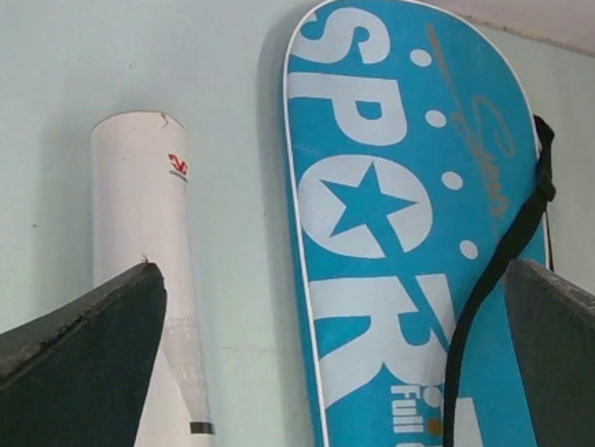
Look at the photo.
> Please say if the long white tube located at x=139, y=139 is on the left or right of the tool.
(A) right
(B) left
B
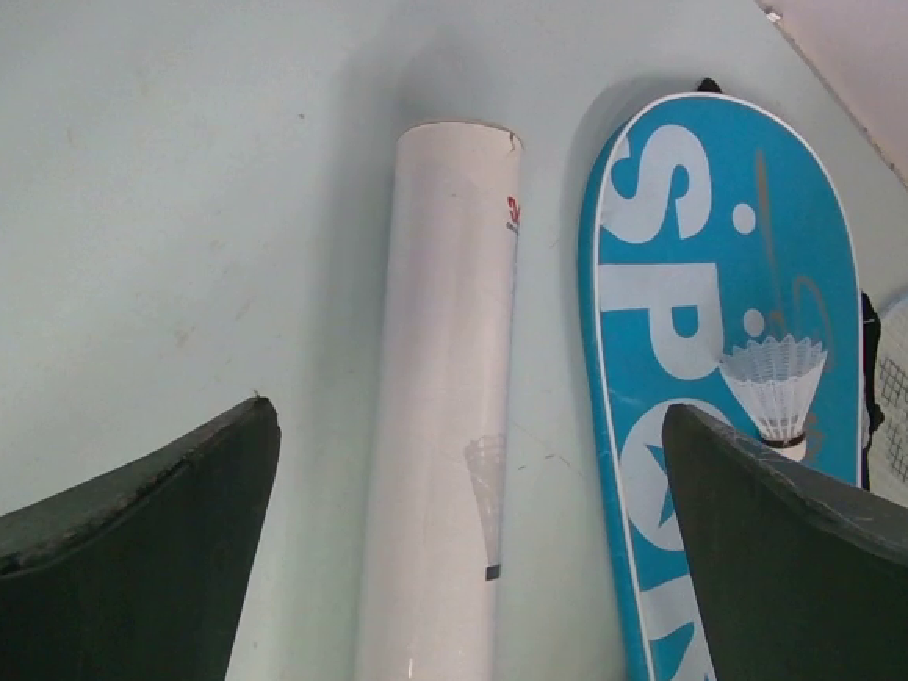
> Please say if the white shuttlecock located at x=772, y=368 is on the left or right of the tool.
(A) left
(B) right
B
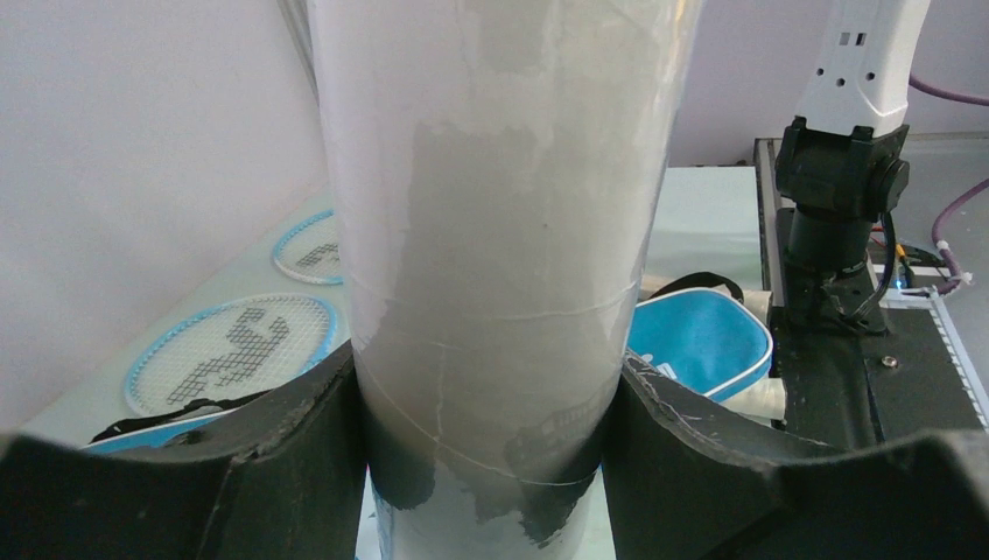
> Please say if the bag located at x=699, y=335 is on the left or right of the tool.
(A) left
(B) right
B
